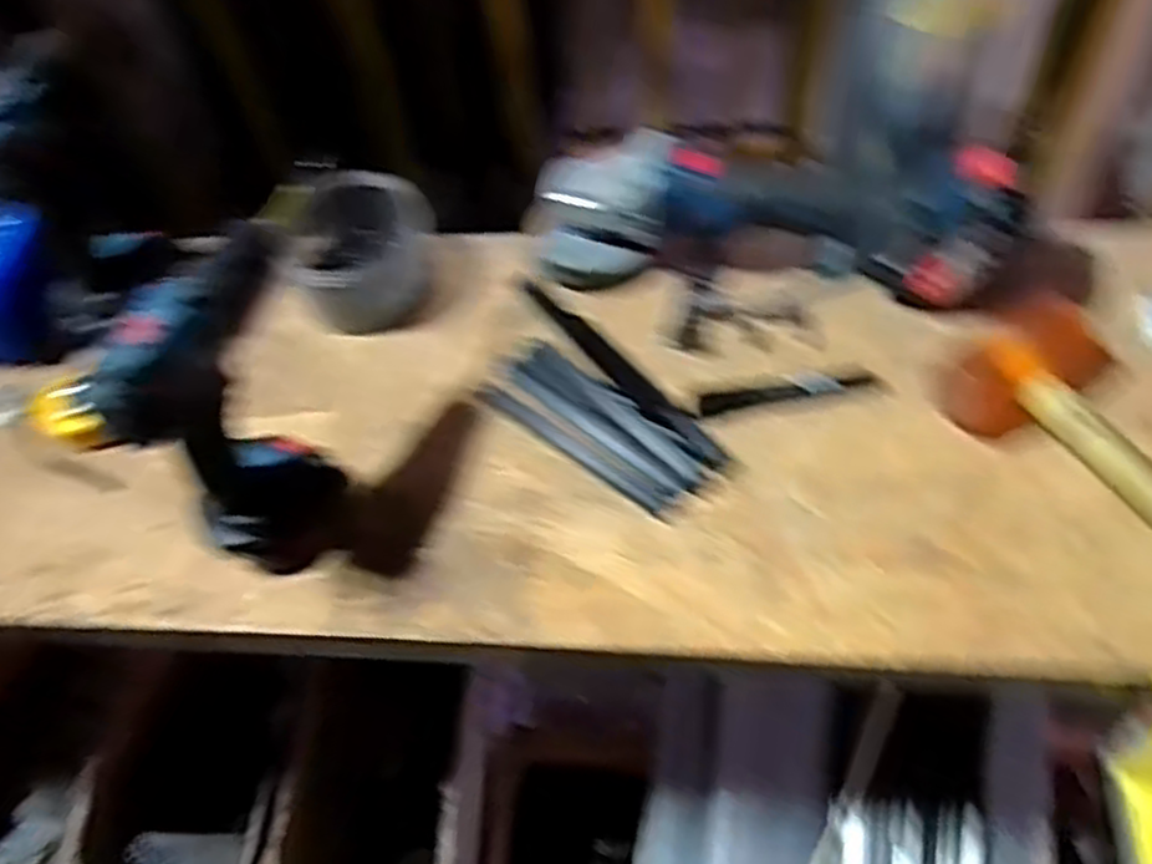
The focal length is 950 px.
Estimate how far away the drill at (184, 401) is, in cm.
62.0
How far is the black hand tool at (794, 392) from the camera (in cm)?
71.4
